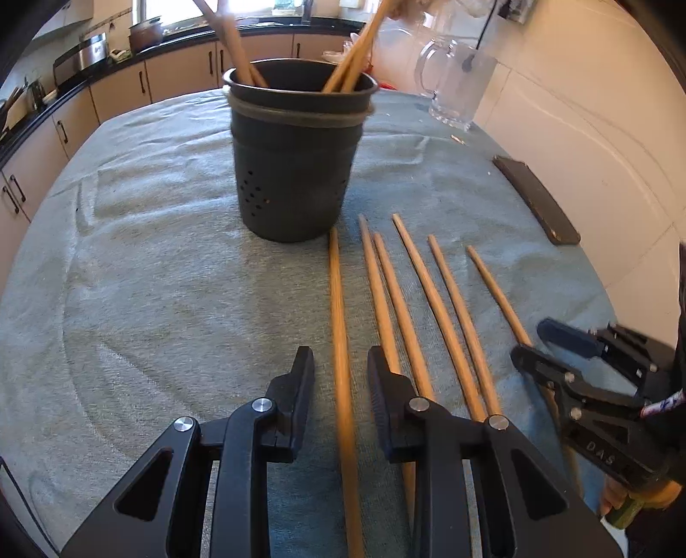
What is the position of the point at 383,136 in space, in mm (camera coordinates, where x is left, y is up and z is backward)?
(-50, 176, -273)

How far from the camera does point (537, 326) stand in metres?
0.17

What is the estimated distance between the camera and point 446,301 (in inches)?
6.53

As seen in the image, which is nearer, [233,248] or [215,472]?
[215,472]

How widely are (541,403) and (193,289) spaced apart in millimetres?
246

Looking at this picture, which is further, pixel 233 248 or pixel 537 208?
pixel 537 208

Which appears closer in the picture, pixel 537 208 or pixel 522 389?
pixel 522 389

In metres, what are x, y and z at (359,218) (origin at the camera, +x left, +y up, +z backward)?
(-0.014, 0.050, -0.191)

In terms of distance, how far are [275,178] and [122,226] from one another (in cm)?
14.6

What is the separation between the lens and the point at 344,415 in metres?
0.12

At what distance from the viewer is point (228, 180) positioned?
19.5cm

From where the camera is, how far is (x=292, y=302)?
0.489ft

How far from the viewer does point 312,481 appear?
10.0 cm

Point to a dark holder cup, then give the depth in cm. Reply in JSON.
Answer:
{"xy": [296, 159], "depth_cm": 11.6}

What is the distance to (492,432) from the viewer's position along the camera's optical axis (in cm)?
6.0

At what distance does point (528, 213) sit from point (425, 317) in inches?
8.95

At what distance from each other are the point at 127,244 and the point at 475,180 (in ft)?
1.14

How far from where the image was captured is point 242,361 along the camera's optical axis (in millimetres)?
127
